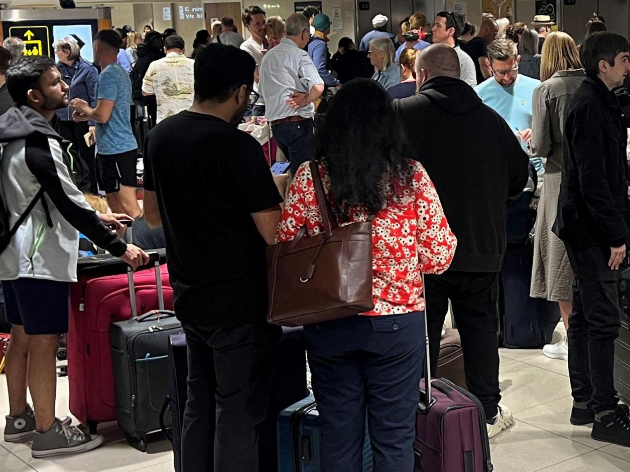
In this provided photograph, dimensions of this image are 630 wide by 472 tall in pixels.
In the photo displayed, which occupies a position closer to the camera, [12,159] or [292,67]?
[12,159]

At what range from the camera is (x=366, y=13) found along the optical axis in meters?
17.7

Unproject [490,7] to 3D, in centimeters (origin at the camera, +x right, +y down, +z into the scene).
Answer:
(255, -331, 1574)

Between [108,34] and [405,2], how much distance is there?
9.57 meters

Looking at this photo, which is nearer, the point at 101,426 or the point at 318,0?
the point at 101,426

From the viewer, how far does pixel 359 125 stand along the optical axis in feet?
10.2

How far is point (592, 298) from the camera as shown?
437cm

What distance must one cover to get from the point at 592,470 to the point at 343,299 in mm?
1659

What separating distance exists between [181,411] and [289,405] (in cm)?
38

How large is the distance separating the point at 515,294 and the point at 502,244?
169cm

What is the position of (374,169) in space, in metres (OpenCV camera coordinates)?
(0.17, -0.19, 3.10)

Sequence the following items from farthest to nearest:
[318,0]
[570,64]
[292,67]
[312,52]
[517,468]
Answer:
[318,0], [312,52], [292,67], [570,64], [517,468]

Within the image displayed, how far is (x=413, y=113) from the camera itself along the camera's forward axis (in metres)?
4.02

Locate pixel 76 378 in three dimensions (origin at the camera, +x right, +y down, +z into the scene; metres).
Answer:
(-1.03, 0.62, 4.75)

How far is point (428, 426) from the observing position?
3465mm

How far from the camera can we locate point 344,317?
123 inches

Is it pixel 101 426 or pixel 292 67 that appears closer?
pixel 101 426

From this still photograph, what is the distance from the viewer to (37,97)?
172 inches

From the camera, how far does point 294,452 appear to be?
355cm

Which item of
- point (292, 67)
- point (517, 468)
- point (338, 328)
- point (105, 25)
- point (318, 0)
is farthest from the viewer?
point (318, 0)

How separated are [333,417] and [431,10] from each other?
566 inches

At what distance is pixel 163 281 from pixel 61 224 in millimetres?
629

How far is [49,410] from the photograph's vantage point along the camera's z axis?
15.2ft
